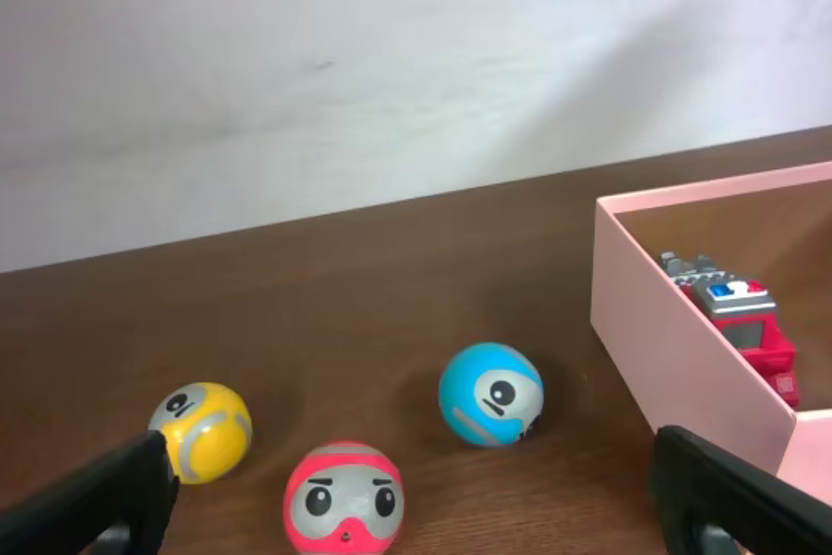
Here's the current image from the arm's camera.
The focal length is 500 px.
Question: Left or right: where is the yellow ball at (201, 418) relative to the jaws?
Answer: My answer: left.

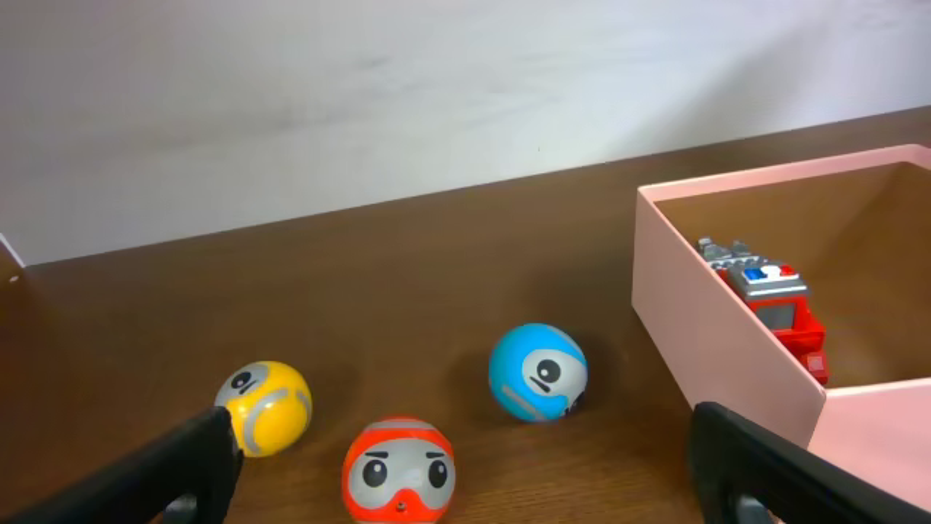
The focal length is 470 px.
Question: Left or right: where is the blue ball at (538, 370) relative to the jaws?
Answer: My answer: right.

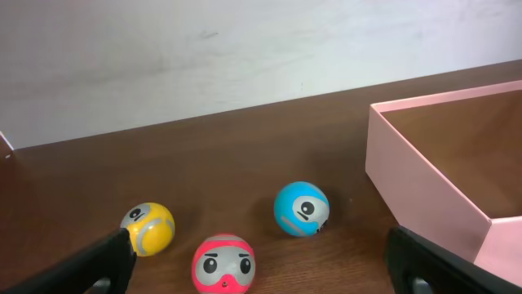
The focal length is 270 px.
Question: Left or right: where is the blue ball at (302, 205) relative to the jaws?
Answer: My answer: right.

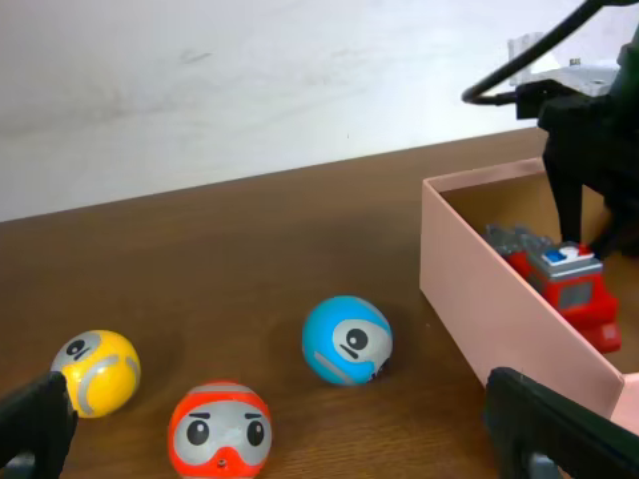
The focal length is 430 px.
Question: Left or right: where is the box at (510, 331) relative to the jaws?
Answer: My answer: right.

